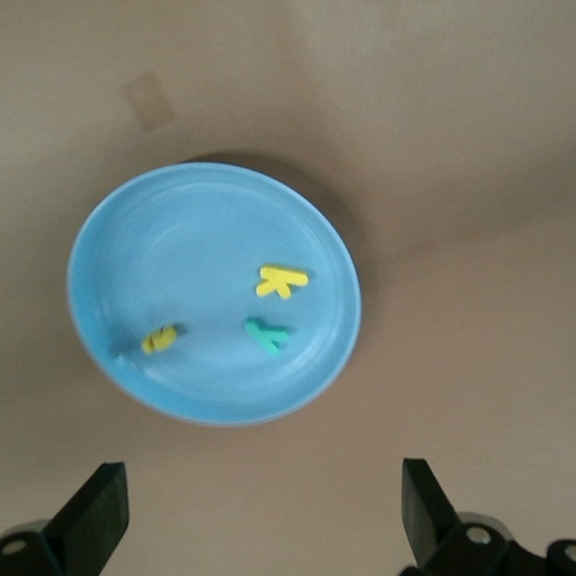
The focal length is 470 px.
Q1. Please give the three-axis offset from the jaws to the blue plate seen at (171, 252).
A1. Shift 75 mm to the left, 76 mm up and 159 mm forward.

